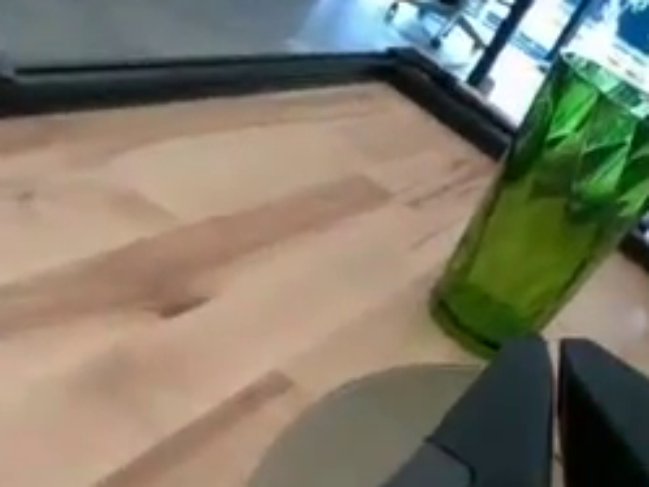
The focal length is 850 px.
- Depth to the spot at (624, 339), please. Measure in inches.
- It's 22.7 inches away.
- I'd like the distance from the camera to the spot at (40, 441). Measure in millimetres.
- Roughly 295 millimetres from the viewpoint.
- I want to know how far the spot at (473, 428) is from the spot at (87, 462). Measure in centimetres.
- My estimate is 24.4 centimetres.
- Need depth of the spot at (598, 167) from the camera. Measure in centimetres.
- Its depth is about 41.6 centimetres.
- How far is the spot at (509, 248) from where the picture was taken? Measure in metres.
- 0.449 metres from the camera.
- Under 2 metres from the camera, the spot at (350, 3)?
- no
